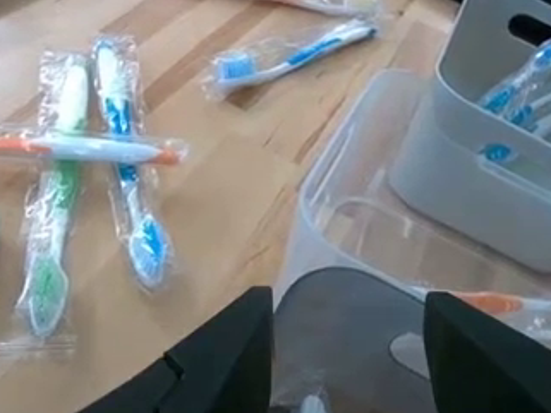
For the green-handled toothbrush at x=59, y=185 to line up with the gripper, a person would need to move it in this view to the right.
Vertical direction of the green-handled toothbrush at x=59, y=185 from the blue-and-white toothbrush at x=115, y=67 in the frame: down
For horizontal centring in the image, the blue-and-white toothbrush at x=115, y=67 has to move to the right.
